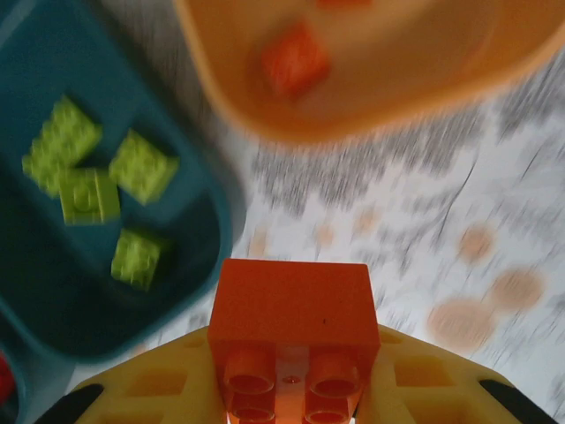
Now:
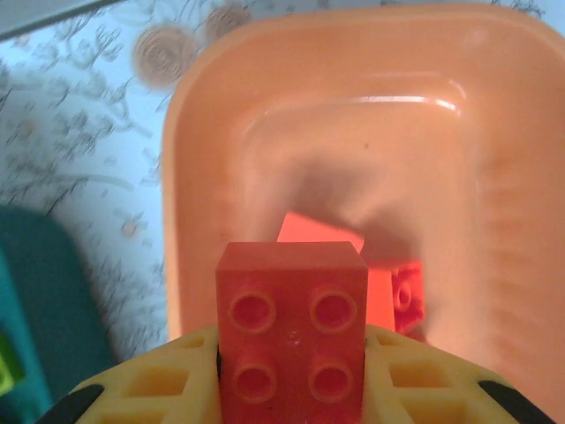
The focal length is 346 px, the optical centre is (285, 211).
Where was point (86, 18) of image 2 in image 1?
out of view
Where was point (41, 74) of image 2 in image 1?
out of view
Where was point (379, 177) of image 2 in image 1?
out of view
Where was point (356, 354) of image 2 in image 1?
on the gripper
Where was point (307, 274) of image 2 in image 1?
moved
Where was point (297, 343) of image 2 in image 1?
moved
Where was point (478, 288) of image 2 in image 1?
out of view
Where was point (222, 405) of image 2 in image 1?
on the gripper
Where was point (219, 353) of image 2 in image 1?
on the gripper
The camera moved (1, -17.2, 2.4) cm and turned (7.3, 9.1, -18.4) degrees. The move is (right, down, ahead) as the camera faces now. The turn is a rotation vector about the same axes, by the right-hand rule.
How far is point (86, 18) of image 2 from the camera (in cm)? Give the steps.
In image 1: out of view, so can't triangulate
Depth ≈ 20.5 cm
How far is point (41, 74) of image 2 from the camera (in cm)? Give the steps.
In image 1: out of view, so can't triangulate
Depth ≈ 20.7 cm
